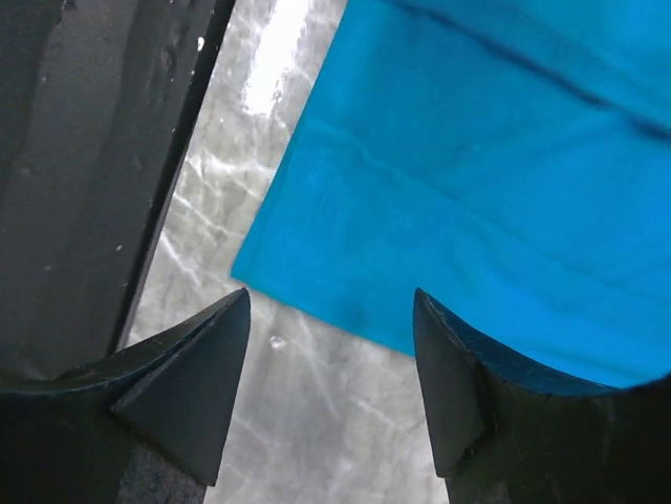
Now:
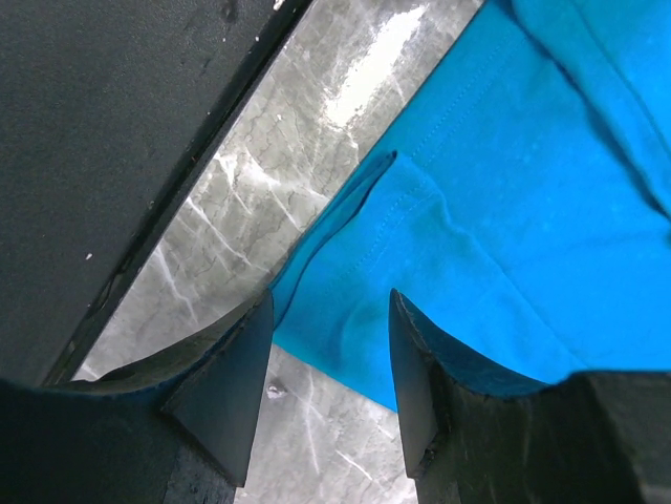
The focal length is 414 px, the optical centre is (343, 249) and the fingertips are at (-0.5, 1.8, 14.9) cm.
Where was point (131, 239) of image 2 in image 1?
[143, 231]
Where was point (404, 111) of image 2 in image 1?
[314, 89]
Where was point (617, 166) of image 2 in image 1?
[533, 77]
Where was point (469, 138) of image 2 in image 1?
[370, 93]
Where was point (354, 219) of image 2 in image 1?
[287, 178]
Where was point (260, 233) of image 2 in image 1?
[230, 208]
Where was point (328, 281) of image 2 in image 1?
[289, 235]
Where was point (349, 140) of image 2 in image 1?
[277, 122]
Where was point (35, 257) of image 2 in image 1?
[86, 254]
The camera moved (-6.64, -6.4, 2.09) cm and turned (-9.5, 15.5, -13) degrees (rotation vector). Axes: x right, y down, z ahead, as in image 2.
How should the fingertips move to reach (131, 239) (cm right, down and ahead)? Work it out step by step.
In image 1: (143, 231)
Lens distortion: small
With the camera's turn undone = (143, 231) rotated by (9.5, -15.5, 13) degrees = (-9, 80)
Disparity in y = 80 − 239 = -159 px
Pixels from centre = 80 − 249 = -169 px
Depth = (focal length × move down − pixels from centre × move ahead) ÷ disparity = (414 × (-6.4) − (-169) × 2.09) ÷ (-159) = (-2649.6 − (-353.21)) ÷ (-159) = -2296.39 ÷ (-159) = 14.4 cm
Right of the camera = (x − centre x) × depth ÷ focal length = (131 − 343) × 14.4 ÷ 414 = -7.4 cm
Down from the camera = (y − centre y) × depth ÷ focal length = (239 − 249) × 14.4 ÷ 414 = -0.3 cm
From the fingertips = (right, down, depth) − fingertips = (-7.4, -0.3, 14.4) − (-0.5, 1.8, 14.9) = (-6.9, -2.1, -0.5) cm
Is that point where the fingertips would close? no
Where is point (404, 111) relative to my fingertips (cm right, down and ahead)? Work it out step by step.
In image 1: (314, 89)
Lens distortion: small
With the camera's turn undone = (314, 89) rotated by (9.5, -15.5, 13) degrees = (241, -23)
Disparity in x = 241 − 404 = -163 px
Pixels from centre = 241 − 343 = -102 px
Depth = (focal length × move right − pixels from centre × move ahead) ÷ disparity = (414 × (-6.64) − (-102) × 2.09) ÷ (-163) = (-2748.96 − (-213.18)) ÷ (-163) = -2535.78 ÷ (-163) = 15.6 cm
Right of the camera = (x − centre x) × depth ÷ focal length = (404 − 343) × 15.6 ÷ 414 = 2.3 cm
Down from the camera = (y − centre y) × depth ÷ focal length = (111 − 249) × 15.6 ÷ 414 = -5.2 cm
From the fingertips = (right, down, depth) − fingertips = (2.3, -5.2, 15.6) − (-0.5, 1.8, 14.9) = (2.8, -7.0, 0.7) cm
Is that point where the fingertips would close? no
